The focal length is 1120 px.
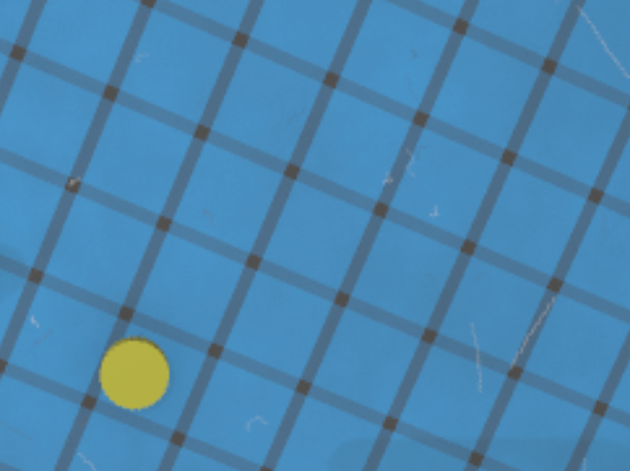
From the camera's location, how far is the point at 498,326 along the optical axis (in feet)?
1.31

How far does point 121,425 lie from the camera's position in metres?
0.38

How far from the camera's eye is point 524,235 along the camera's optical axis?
40.0 centimetres

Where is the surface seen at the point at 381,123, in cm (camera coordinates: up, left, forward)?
(3.8, -2.2, 39.1)

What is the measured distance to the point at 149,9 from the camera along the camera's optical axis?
0.38m

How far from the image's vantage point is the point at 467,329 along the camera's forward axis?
1.304 ft

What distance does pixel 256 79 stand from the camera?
38.4cm

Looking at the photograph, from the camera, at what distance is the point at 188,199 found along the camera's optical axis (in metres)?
0.38

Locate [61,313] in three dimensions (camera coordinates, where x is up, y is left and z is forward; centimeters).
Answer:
(-2.6, 8.7, 37.6)

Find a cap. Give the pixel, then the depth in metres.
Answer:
[134, 373], 0.367 metres

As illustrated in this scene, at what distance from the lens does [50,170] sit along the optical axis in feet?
1.23
